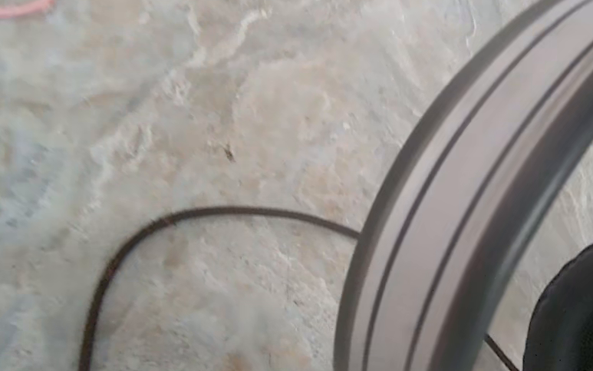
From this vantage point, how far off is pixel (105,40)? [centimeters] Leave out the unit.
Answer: 31.7
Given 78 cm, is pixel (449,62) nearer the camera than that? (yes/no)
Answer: yes
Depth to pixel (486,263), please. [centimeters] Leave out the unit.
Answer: 9.0
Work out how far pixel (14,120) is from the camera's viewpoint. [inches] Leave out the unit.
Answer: 10.7
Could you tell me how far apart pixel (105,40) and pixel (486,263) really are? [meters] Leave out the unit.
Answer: 0.284
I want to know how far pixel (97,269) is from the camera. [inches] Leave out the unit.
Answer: 9.9
